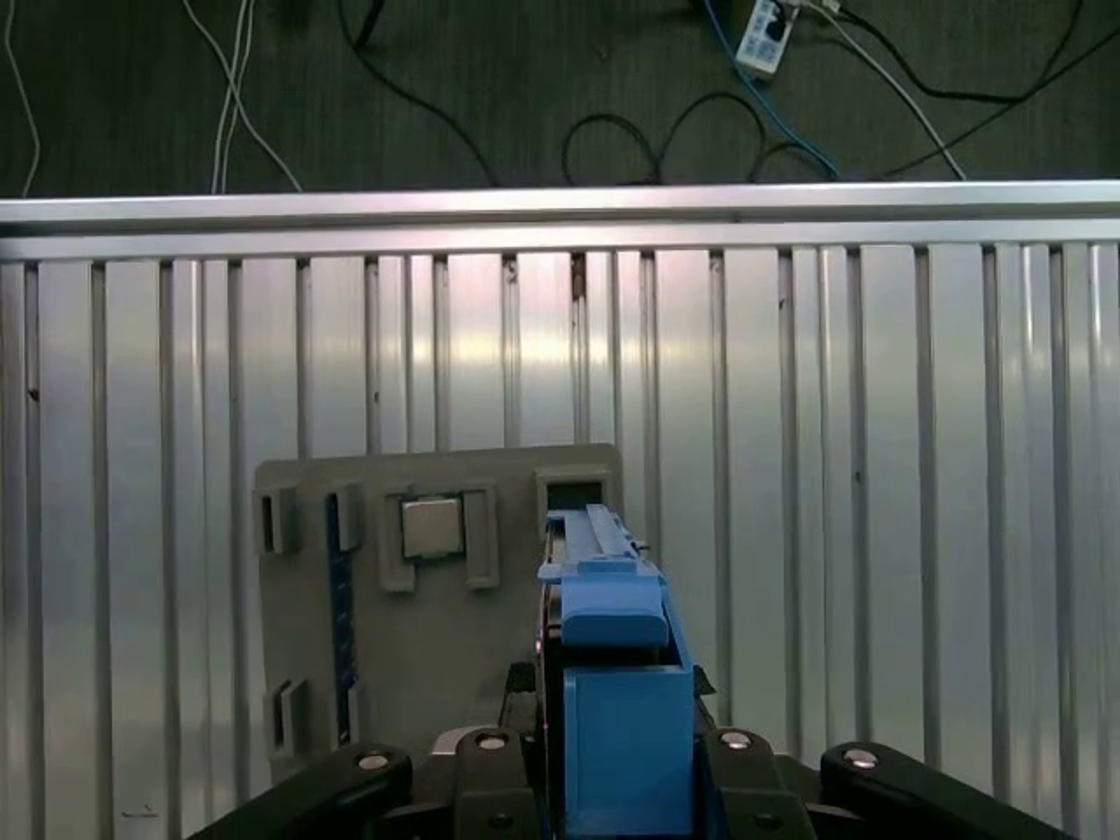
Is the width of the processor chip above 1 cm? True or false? true
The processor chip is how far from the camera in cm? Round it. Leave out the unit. 38
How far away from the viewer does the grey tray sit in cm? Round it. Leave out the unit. 39
